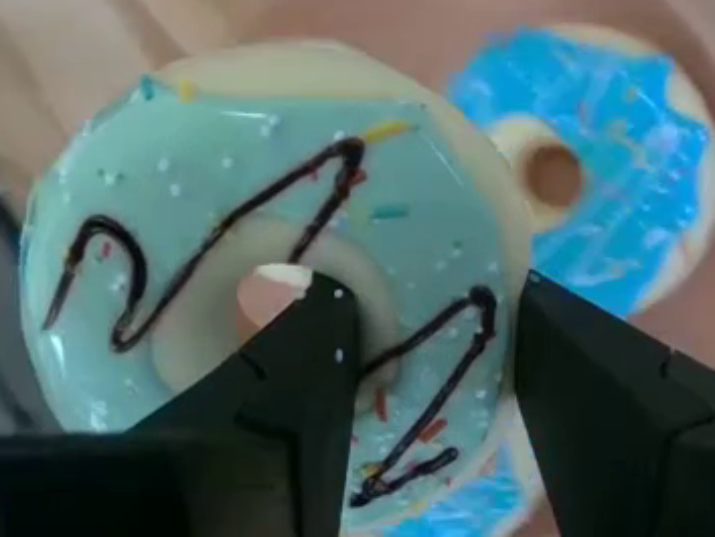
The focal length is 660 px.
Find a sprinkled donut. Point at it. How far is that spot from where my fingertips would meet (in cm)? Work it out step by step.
Where the fingertips would meet: at (428, 294), depth ≈ 10.9 cm
Sprinkled donut: at (576, 96), depth ≈ 16.8 cm
Forward = object depth - fingertip depth = 16.8 - 10.9 = 5.9 cm
Right of the fingertips ≈ 4.4 cm
Down from the fingertips ≈ -4.1 cm
Straight-line distance = √(forward² + right² + down²) = √(5.9² + 4.4² + (-4.1)²) = 8.4 cm
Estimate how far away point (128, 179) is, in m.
0.096
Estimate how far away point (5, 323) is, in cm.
35.8
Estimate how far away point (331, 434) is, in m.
0.077
